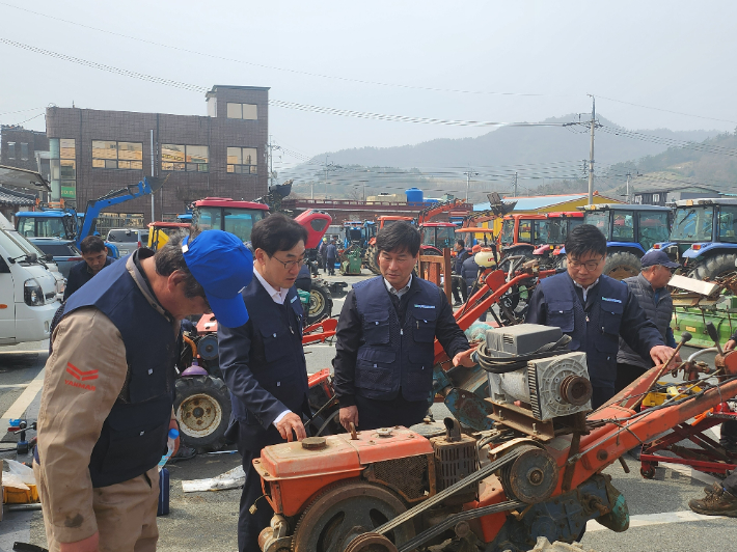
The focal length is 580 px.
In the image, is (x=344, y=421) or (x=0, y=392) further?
(x=0, y=392)

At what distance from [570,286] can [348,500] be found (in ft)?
6.63

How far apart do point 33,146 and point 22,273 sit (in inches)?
2195

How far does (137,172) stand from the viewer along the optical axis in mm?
36812

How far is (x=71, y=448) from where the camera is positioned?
1647 mm

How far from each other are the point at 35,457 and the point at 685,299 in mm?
8772

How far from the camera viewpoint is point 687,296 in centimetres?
854

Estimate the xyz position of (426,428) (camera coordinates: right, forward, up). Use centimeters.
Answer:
(26, 266, -70)

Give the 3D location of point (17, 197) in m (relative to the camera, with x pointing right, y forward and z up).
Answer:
(-10.62, 17.55, 2.37)

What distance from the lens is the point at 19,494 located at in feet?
12.4

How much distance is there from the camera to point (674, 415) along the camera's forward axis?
9.08 ft

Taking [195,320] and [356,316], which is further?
[195,320]

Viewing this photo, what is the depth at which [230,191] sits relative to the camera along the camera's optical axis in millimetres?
38000

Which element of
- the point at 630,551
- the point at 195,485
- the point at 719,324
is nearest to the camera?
the point at 630,551

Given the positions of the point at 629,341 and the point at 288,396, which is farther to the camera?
the point at 629,341

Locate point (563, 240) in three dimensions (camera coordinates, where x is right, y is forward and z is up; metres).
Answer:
(5.59, 16.67, 1.03)

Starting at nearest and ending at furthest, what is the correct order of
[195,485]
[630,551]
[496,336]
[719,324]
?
1. [496,336]
2. [630,551]
3. [195,485]
4. [719,324]

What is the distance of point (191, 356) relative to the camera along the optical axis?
5.61m

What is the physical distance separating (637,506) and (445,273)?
3.08m

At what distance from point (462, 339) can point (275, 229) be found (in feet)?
3.85

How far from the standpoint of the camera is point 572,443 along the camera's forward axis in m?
2.55

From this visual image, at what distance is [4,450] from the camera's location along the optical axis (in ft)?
15.8

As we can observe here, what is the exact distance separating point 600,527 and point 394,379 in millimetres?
1833
